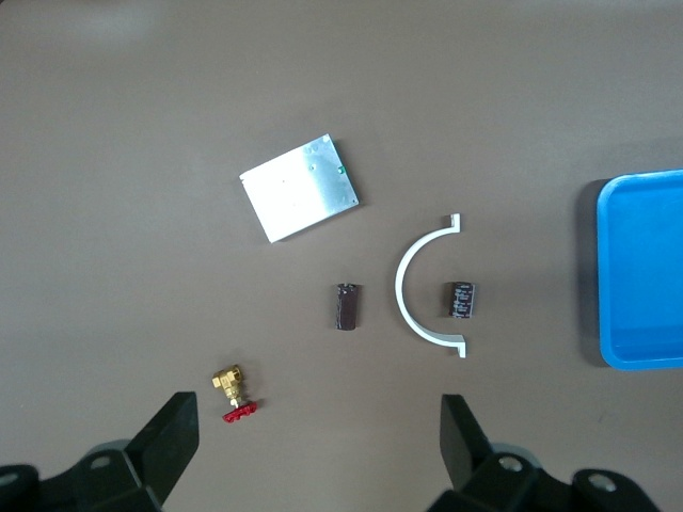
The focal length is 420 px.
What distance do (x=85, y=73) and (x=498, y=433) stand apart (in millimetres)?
791

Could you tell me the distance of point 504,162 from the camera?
0.562 meters

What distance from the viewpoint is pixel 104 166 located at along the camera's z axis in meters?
0.592

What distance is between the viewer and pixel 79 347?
2.063 ft

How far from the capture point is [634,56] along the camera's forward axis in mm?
537

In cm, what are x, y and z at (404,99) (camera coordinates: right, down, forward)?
(8.1, -21.8, 55.9)

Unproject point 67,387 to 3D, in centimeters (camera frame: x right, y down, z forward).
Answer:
(-43.2, 19.8, 63.8)

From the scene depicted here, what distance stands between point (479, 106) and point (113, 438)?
739 mm

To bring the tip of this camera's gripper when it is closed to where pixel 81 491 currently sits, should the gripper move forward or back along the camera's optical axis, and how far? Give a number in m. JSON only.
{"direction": "back", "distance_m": 0.070}

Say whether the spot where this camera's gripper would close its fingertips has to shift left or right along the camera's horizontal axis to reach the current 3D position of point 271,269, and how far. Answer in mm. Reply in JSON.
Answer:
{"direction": "left", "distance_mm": 95}

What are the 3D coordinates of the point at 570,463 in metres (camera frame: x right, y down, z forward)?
(0.336, 0.303, 0.611)

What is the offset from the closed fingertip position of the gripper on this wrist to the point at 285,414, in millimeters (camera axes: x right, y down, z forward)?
(-80, 171, 461)

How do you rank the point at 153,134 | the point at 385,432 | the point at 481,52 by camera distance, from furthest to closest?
the point at 385,432, the point at 153,134, the point at 481,52

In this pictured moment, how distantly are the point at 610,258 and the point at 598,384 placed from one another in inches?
7.24

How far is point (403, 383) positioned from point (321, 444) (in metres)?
0.158

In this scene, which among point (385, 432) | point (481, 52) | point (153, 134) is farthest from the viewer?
point (385, 432)

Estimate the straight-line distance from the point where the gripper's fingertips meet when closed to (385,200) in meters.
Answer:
0.443

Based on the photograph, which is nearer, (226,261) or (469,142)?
(469,142)

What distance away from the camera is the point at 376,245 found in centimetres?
58.6

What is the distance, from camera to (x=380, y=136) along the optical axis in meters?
0.567

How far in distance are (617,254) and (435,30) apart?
1.288 ft

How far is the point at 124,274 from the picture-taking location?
61.1cm

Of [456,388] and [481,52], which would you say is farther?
[456,388]

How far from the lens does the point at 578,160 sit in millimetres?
556

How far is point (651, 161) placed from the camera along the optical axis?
0.551 meters

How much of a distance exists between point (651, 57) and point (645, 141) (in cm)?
10.7

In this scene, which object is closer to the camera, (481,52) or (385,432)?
(481,52)
